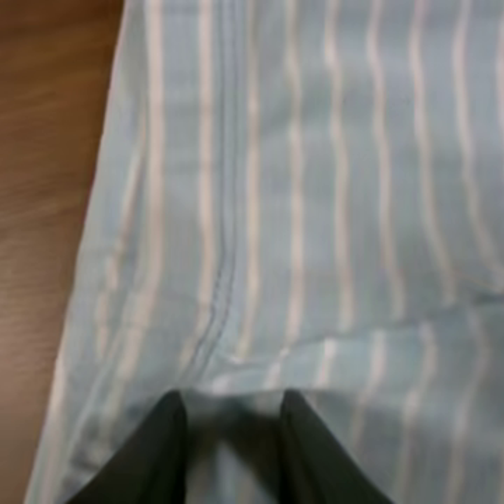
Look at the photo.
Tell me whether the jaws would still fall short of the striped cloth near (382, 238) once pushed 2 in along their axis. Nope.
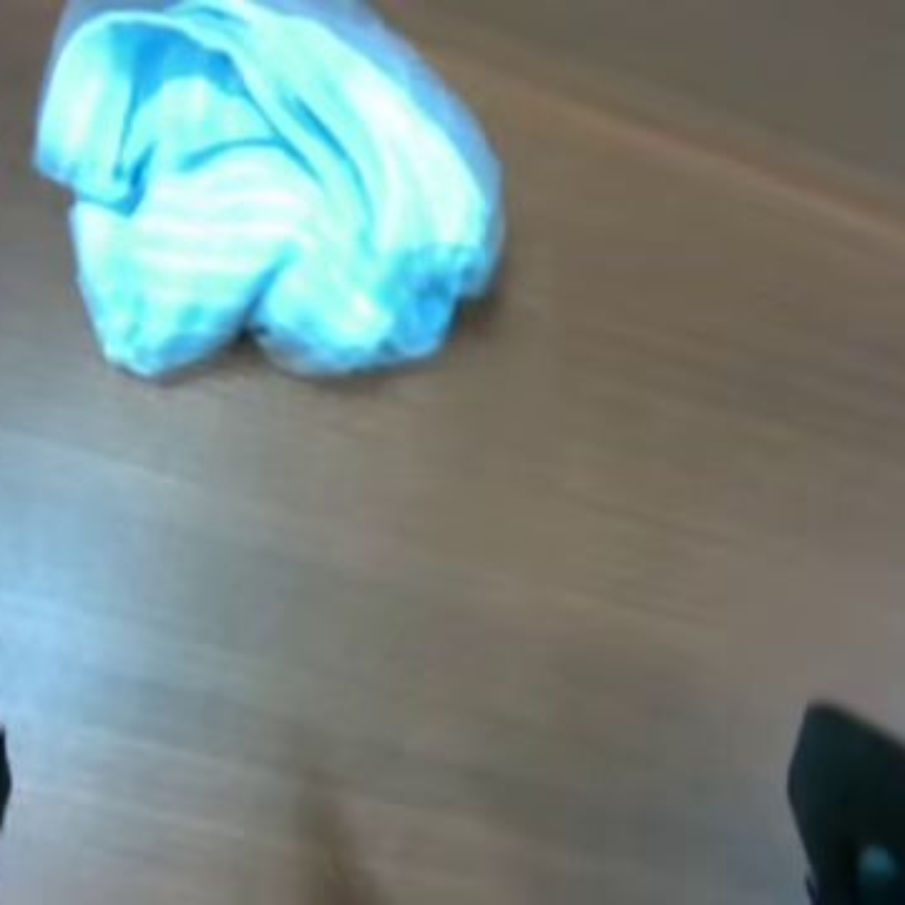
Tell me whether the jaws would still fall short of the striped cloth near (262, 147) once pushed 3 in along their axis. Yep.
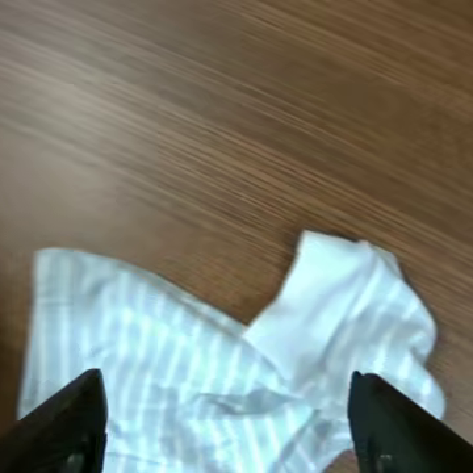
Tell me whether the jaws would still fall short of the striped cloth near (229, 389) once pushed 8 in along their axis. Nope.
